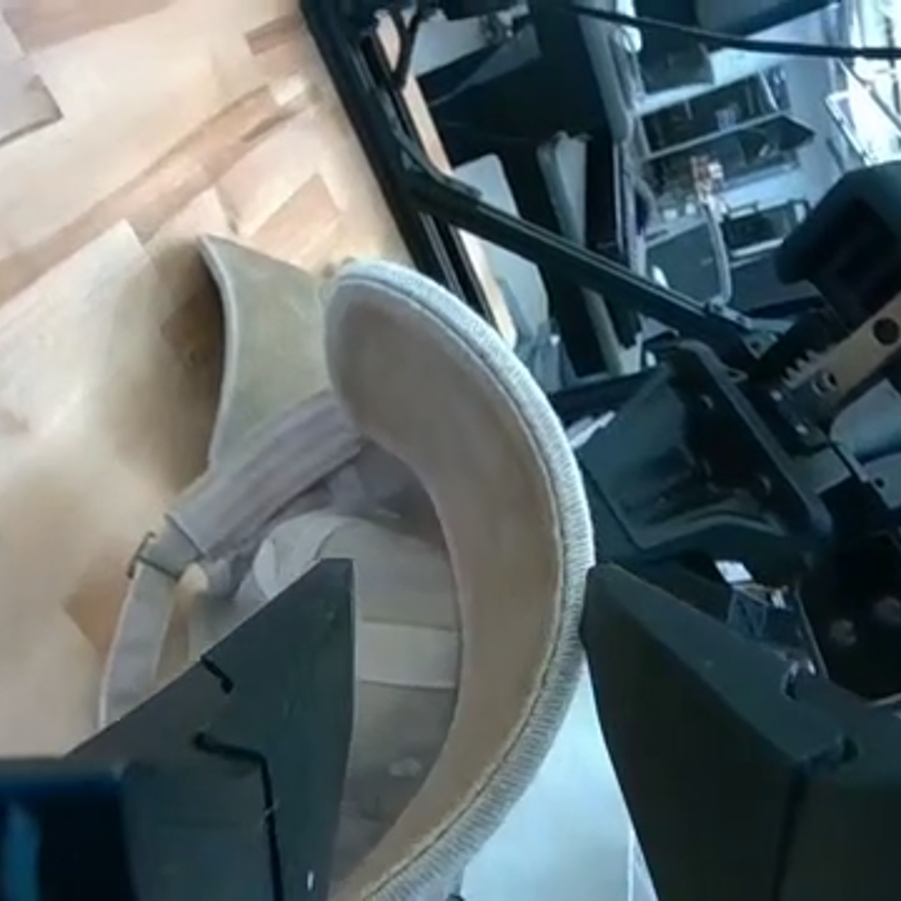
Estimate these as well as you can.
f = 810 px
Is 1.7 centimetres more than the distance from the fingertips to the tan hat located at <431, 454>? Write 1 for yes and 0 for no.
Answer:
0
